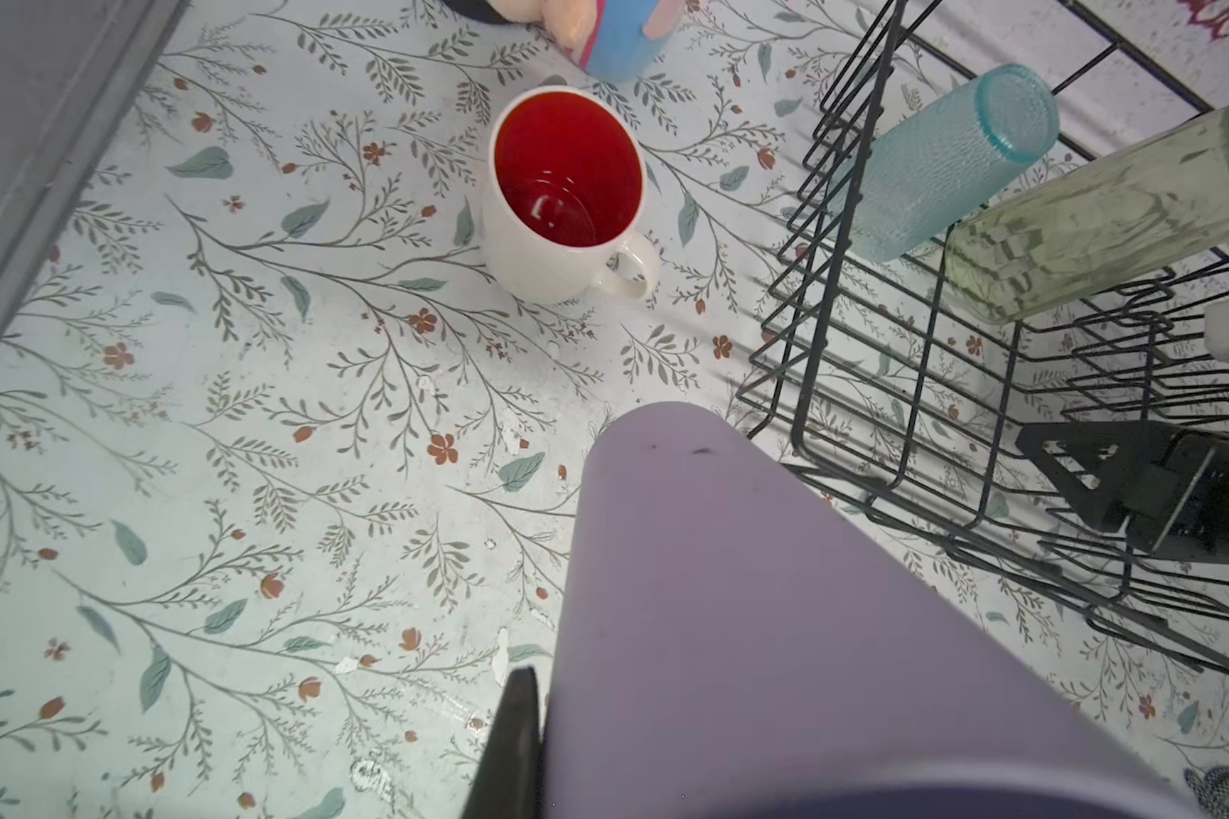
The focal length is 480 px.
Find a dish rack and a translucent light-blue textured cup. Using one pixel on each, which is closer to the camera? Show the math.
Dish rack: pixel (903, 392), depth ≈ 37.5 cm
Translucent light-blue textured cup: pixel (969, 143), depth ≈ 26.1 cm
Compare the depths: 26.1 < 37.5
Closer to the camera: translucent light-blue textured cup
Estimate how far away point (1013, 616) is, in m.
0.375
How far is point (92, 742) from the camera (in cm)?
23.9
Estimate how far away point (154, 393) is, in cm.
26.3
